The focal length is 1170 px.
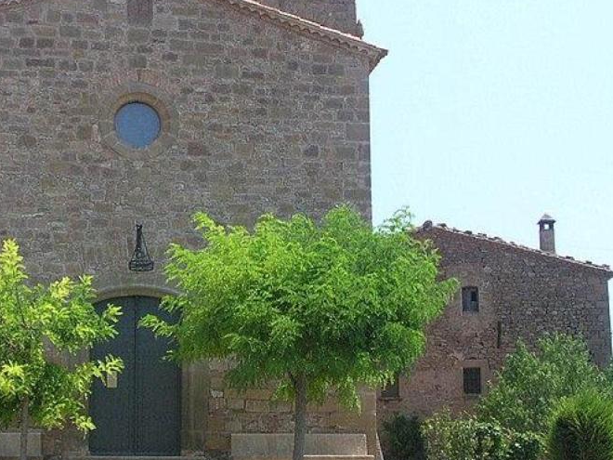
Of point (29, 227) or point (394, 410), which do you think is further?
point (394, 410)

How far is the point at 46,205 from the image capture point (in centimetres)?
1814

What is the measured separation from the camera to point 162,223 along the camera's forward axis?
18.5 m

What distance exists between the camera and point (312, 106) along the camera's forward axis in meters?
19.4

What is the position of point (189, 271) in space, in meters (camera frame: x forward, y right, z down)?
(16.25, -1.62, 0.58)

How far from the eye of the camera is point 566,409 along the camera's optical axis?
18240 mm

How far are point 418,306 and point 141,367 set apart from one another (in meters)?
4.82

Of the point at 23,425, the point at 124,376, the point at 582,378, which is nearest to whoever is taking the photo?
the point at 23,425

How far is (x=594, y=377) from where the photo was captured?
27.7 m

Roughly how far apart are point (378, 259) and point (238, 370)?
246cm

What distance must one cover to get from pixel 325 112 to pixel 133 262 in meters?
4.09

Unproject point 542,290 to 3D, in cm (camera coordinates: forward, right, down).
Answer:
(3147, 630, 161)

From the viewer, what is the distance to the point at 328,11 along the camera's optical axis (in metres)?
24.5

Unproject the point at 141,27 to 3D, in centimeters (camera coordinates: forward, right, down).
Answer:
(1906, -268, -330)

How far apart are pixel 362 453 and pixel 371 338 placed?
3342 mm

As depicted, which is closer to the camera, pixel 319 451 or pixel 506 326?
pixel 319 451

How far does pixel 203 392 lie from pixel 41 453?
2647 mm

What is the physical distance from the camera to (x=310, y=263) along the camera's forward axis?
1577 centimetres

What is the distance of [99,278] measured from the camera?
18.2m

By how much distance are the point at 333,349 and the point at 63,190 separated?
5.38 meters

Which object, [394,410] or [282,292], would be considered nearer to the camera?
[282,292]

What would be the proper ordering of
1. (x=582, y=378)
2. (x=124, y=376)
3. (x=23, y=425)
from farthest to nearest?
(x=582, y=378), (x=124, y=376), (x=23, y=425)

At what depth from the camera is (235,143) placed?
19.0 m
